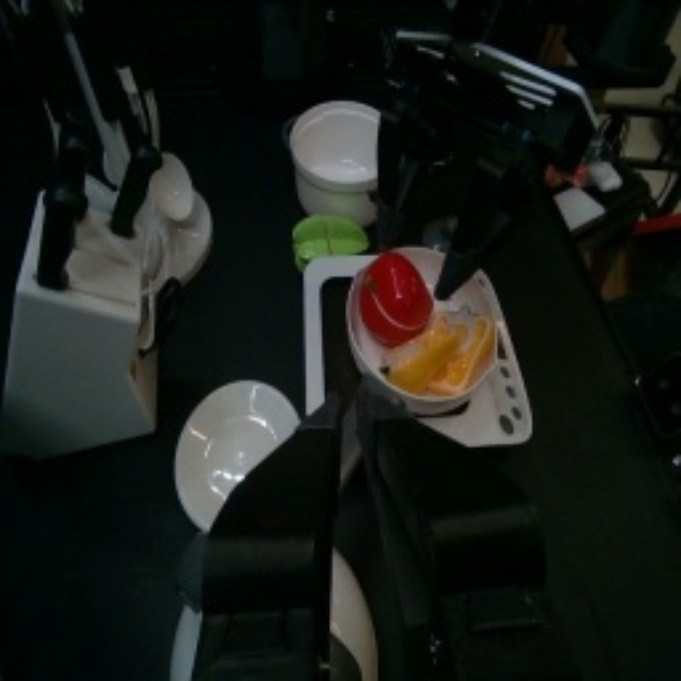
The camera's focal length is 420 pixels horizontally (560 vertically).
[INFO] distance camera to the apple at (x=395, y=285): 12.3 inches
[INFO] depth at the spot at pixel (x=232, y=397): 13.2 inches
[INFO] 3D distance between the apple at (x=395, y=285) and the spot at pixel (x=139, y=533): 8.9 inches
